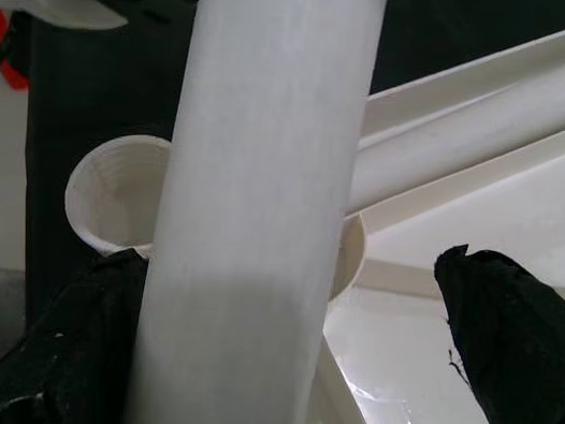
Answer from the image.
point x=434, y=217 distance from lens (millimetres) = 217
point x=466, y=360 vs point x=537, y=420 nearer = point x=537, y=420
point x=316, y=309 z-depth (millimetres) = 75
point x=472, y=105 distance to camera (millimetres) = 225
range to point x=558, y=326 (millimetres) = 70
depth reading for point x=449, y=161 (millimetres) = 211
